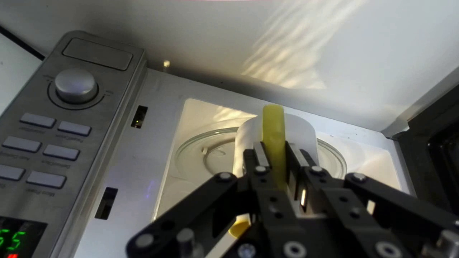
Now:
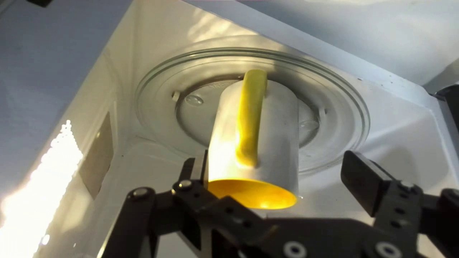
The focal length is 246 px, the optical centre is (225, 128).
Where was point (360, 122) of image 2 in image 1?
[339, 163]
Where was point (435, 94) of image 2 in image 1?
[391, 137]
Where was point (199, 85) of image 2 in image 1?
[221, 144]
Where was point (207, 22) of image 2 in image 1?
[225, 112]
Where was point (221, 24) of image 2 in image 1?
[235, 112]
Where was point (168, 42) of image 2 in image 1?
[200, 122]
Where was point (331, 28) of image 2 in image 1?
[309, 101]
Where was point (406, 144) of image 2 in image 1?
[375, 175]
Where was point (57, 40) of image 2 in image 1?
[150, 147]
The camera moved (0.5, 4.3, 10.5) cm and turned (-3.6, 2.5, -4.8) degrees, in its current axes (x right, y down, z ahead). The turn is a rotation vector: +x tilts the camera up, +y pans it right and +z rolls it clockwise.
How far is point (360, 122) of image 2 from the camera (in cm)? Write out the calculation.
Same point in image 1: (339, 163)
Lens distortion: small
With the camera's turn undone = (339, 163) rotated by (3.6, -2.5, 4.8) degrees = (323, 156)
Disparity in x = 323 - 360 = -37 px
Pixels from centre = 323 - 225 = 98 px
Depth = (focal length * move right - pixels from centre * move ahead) / disparity = (246 * 0.5 - 98 * 10.5) / (-37) = (123 - 1029) / (-37) = -906 / (-37) = 24.5 cm
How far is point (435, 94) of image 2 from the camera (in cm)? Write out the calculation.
Same point in image 1: (391, 137)
Lens distortion: small
With the camera's turn undone = (391, 137) rotated by (3.6, -2.5, 4.8) degrees = (375, 135)
Disparity in x = 375 - 435 = -60 px
Pixels from centre = 375 - 225 = 150 px
Depth = (focal length * move right - pixels from centre * move ahead) / disparity = (246 * 0.5 - 150 * 10.5) / (-60) = (123 - 1575) / (-60) = -1452 / (-60) = 24.2 cm
